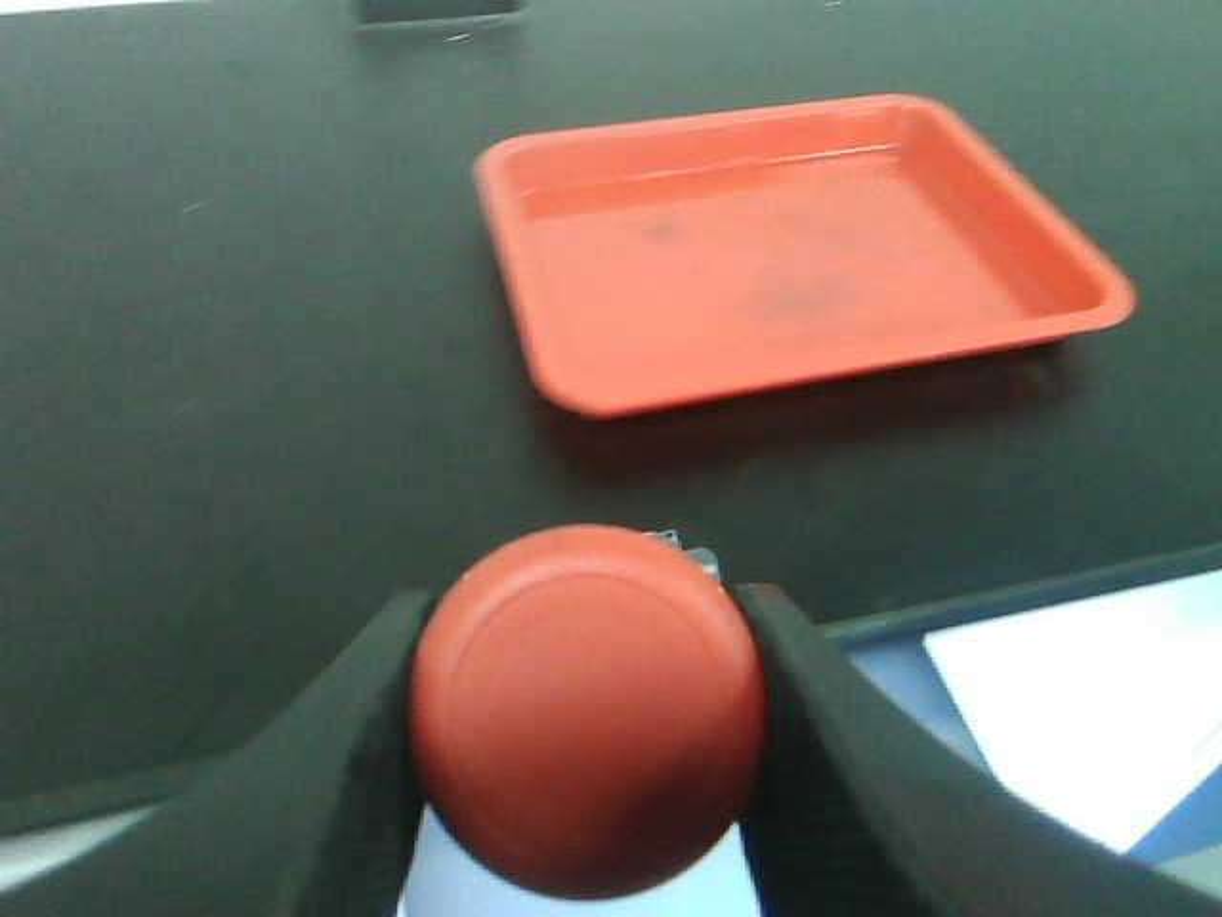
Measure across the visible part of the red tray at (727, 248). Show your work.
True span ≈ 33.2 cm
Endpoints: (509, 286), (1037, 195)
Span in pixels = √((1037 - 509)² + (286 - 195)²) = 536 px
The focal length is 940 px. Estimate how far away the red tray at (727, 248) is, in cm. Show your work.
Depth = focal length × true span / span in pixels = 940 × 33.2 / 536 = 58.2 cm
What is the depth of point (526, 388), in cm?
50.9
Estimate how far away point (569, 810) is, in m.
0.100
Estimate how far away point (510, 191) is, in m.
0.631
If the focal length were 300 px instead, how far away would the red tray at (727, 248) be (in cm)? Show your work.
Depth = focal length × true span / span in pixels = 300 × 33.2 / 536 = 18.6 cm
